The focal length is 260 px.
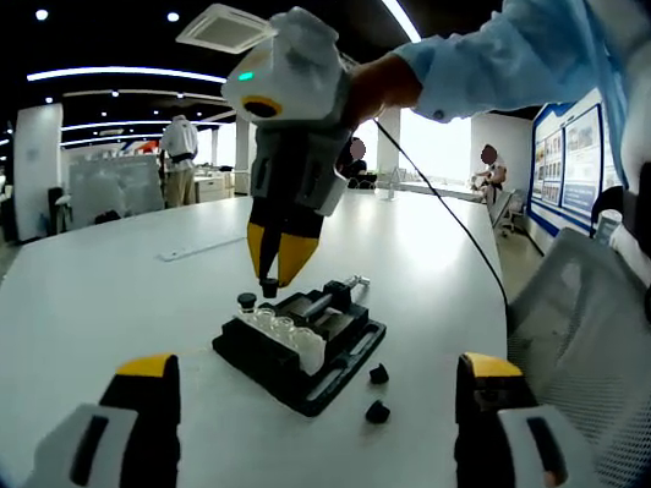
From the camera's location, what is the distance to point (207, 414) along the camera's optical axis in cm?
16.1

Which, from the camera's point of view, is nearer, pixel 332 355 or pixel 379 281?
pixel 332 355

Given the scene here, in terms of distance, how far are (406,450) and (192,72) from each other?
4.24 meters

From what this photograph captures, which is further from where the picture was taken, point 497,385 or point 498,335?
point 498,335

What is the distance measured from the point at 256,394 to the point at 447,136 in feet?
17.95

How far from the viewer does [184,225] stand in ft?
2.34

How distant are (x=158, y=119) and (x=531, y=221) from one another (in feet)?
27.90

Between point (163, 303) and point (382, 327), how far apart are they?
0.30 m

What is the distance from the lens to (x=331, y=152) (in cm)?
17.5

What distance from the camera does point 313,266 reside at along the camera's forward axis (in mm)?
472

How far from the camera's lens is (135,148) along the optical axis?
16.583 ft

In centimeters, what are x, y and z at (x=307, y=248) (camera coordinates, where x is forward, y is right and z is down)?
(18.9, -1.3, 0.4)

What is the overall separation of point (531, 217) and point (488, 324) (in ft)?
16.09

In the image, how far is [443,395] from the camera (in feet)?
0.62

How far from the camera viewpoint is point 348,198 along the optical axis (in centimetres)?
135.6

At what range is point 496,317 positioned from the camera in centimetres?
30.5

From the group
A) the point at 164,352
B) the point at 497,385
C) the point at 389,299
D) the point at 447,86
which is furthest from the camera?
the point at 389,299

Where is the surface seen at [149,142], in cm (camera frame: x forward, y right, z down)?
(522.4, -461.2, -266.0)

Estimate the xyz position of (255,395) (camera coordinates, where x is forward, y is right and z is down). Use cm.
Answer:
(18.9, -6.1, 13.1)

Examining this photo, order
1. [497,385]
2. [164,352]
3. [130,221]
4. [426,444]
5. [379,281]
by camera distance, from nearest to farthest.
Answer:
[497,385], [426,444], [164,352], [379,281], [130,221]

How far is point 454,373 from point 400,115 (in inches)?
221.64

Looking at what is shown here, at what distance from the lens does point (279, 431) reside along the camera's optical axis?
15.7 cm

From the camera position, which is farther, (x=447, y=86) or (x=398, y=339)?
(x=398, y=339)
